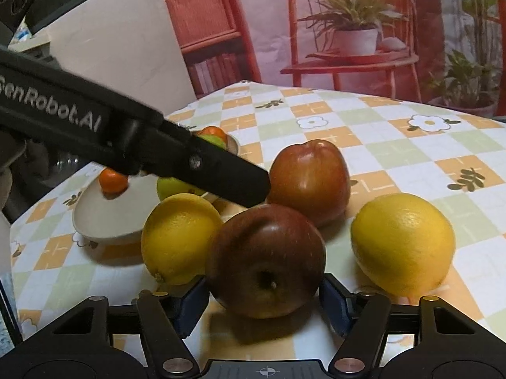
The round red-brown apple near (265, 266) has a width of 5.3 centimeters.
Going straight from the round red-brown apple near (265, 266) to the beige plate near (116, 220) covers 22.0 centimeters.
Comparing the beige plate near (116, 220) with the lemon near (180, 227), the nearer to the camera is the lemon.
From where the picture was taken, the round red-brown apple near (265, 266) is about 11.9 centimeters away.
